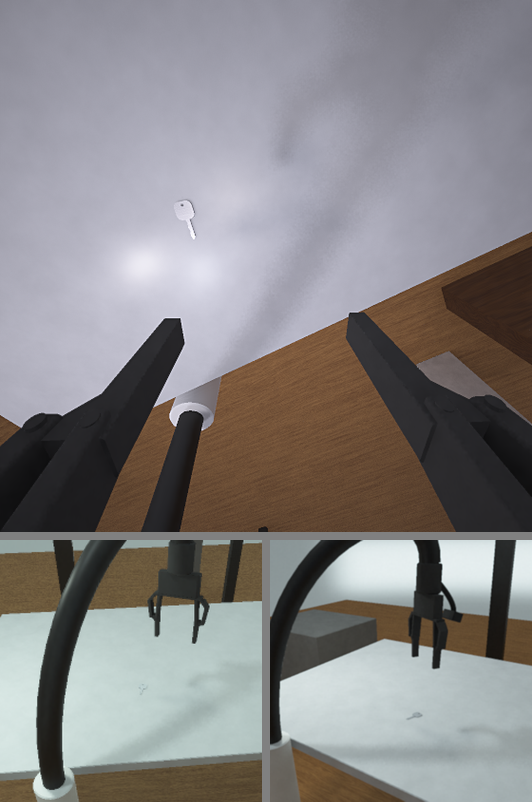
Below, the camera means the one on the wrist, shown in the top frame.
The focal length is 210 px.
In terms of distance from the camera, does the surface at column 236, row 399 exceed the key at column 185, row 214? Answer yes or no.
yes

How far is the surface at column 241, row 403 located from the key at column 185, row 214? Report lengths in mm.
The surface at column 241, row 403 and the key at column 185, row 214 are 1575 millimetres apart.

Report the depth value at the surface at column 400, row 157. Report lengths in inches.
The estimated depth of the surface at column 400, row 157 from the camera is 11.1 inches.

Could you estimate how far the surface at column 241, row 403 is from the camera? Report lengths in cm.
Along the camera's viewing axis, the surface at column 241, row 403 is 147.5 centimetres out.

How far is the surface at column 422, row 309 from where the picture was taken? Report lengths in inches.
The surface at column 422, row 309 appears at a camera distance of 48.8 inches.

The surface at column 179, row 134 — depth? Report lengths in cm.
In camera coordinates, the surface at column 179, row 134 has a depth of 26.3 centimetres.

